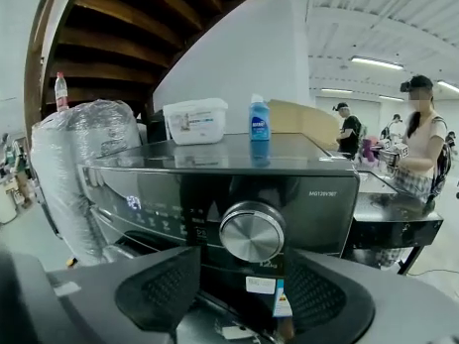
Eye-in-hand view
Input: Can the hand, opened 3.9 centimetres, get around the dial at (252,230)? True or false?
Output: False
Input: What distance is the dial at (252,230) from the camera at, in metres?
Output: About 0.133 metres.
